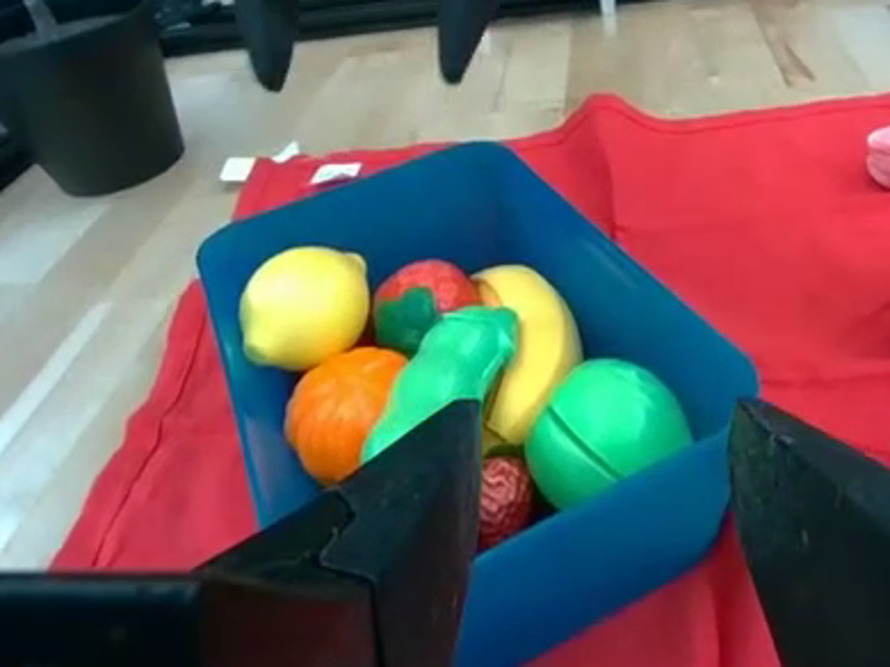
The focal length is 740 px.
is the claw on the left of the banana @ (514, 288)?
no
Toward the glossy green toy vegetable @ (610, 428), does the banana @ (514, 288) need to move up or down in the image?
down
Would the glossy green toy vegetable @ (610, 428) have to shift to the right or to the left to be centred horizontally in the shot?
left
